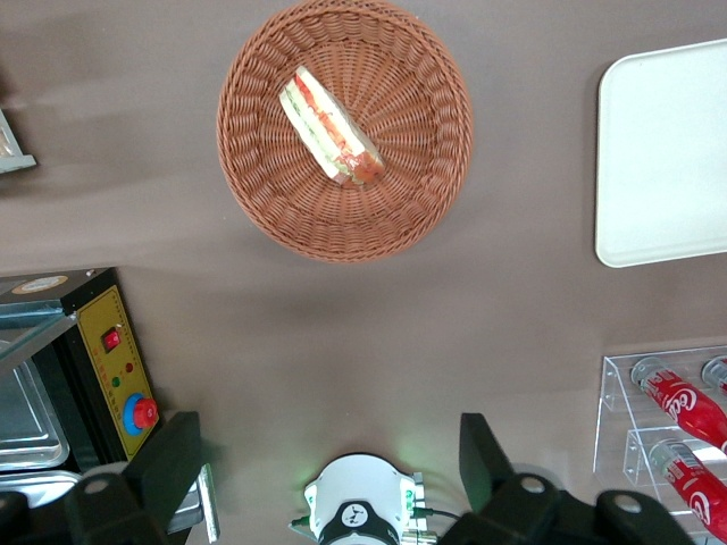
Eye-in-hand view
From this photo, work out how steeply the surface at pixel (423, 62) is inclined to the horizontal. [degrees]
65
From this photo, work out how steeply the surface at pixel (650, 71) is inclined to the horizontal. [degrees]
1
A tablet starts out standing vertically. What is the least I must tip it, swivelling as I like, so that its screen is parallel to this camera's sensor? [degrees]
70
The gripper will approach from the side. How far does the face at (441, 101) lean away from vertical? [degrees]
28
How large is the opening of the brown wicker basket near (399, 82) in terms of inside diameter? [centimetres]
27.5
